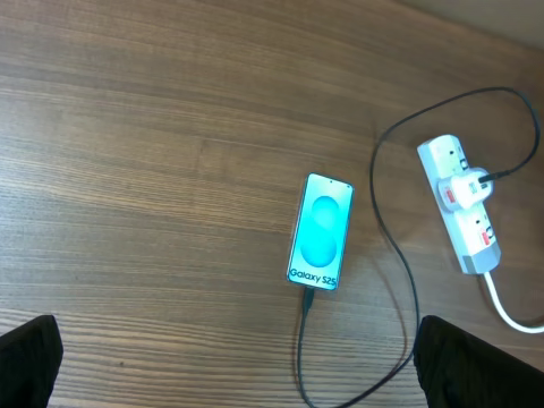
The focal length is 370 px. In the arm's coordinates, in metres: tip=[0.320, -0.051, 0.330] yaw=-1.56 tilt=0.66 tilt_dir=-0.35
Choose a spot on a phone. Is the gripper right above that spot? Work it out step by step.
Phone: pixel (323, 219)
Spot straight below the gripper: (161, 276)
Offset right in the image ≈ 0.205 m
Offset up in the image ≈ 0.075 m
Image right, in the arm's axes = (cos(yaw), sin(yaw)) = (cos(-1.56), sin(-1.56)) = (0.011, -1.000)
Image up, in the arm's axes = (-sin(yaw), cos(yaw)) = (1.000, 0.011)
Move = offset right × image right + offset up × image up = 0.205 × (0.011, -1.000) + 0.075 × (1.000, 0.011) = (0.077, -0.204) m
Goal = tip + move = (0.320, -0.051) + (0.077, -0.204) = (0.397, -0.255) m
Distance to move = √(0.077² + (-0.204)²) = 0.218 m
Lined up (within 0.02 m)? 0.218 ≥ 0.02, so no
